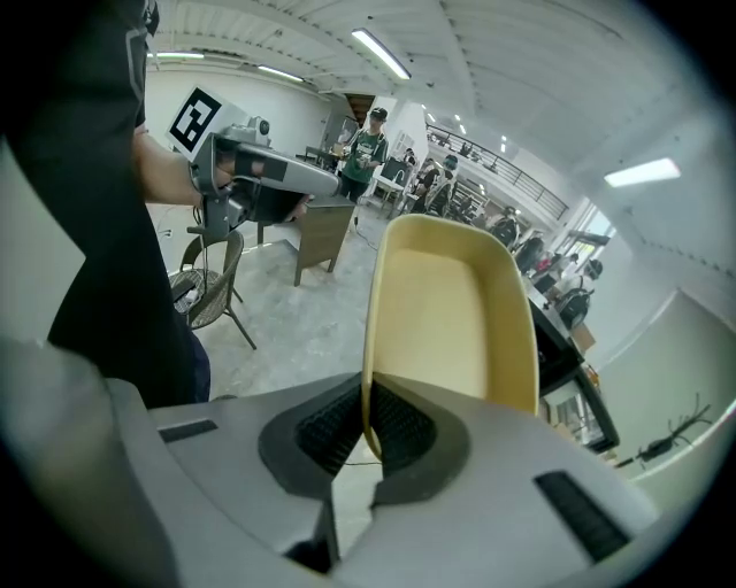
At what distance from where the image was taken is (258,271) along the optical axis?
137.4 cm

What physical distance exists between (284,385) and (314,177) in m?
1.093

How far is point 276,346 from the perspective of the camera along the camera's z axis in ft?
3.368

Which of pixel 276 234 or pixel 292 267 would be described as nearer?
pixel 292 267

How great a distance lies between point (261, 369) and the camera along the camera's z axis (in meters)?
0.890

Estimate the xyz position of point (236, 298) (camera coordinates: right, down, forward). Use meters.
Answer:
(-1.022, 0.050, 1.120)

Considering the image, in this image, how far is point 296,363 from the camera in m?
1.005

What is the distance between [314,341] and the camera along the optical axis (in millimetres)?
1162

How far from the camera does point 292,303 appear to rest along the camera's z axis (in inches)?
51.30

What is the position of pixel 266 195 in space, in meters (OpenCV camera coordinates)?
(-0.129, -0.118, 0.178)

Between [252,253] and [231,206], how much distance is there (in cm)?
169.7

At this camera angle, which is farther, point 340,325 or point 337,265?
point 337,265

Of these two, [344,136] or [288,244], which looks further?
[344,136]

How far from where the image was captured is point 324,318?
1.326m

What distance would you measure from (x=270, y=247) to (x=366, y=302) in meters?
1.158

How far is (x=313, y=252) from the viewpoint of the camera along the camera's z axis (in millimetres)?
1316

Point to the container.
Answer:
(454, 303)

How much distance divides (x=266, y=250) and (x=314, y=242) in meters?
0.721
